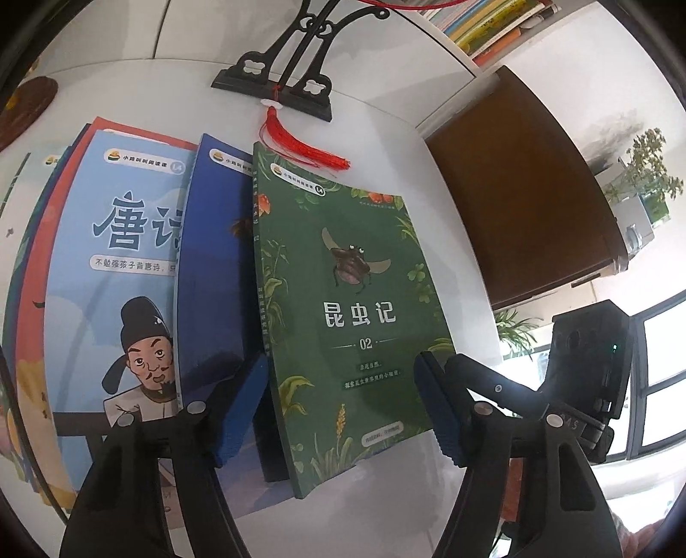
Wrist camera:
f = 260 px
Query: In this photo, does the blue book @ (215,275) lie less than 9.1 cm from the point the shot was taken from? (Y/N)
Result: N
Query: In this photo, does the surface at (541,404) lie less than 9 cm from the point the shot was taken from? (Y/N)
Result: N
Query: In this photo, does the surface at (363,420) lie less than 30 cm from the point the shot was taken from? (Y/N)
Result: Y
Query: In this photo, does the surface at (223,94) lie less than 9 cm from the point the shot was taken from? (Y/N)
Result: N
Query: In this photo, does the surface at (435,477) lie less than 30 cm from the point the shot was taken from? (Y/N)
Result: Y
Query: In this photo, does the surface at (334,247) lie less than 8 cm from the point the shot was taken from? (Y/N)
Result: N
